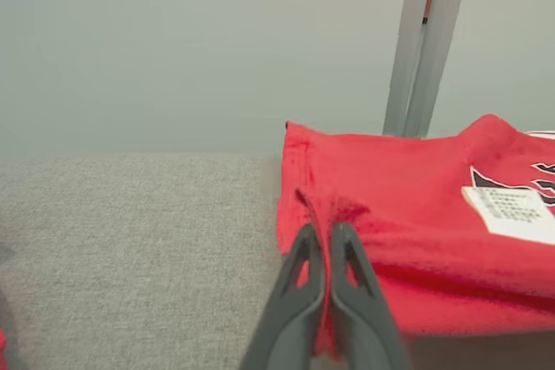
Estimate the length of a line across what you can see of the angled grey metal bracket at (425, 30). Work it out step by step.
Real size ≈ 7.7 cm
Opposite edges: (400, 25), (452, 36)
Apparent size = √((452 − 400)² + (36 − 25)²) = 53 px
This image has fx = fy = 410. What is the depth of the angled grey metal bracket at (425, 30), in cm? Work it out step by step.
Depth = focal length × real size / apparent size = 410 × 7.7 / 53 = 59.6 cm
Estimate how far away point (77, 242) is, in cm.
22.5
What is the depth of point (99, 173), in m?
0.290
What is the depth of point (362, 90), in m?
0.605
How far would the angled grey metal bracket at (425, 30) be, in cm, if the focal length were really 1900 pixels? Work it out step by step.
Depth = focal length × real size / apparent size = 1900 × 7.7 / 53 = 276.0 cm
